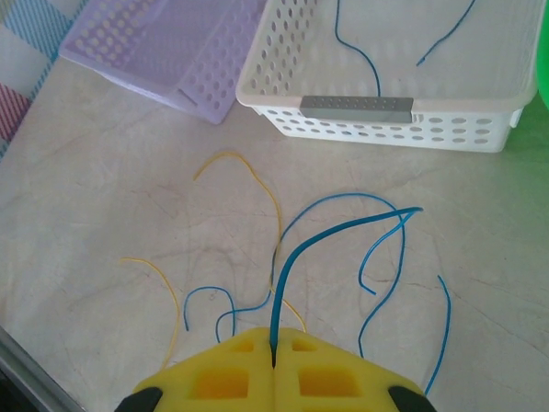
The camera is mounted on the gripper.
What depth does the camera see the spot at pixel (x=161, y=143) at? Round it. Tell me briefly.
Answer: The z-distance from the camera to the spot at pixel (x=161, y=143) is 0.45m.
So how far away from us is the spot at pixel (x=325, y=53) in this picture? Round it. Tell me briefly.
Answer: The spot at pixel (x=325, y=53) appears at a camera distance of 0.38m.
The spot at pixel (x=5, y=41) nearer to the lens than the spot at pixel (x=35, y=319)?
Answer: No.
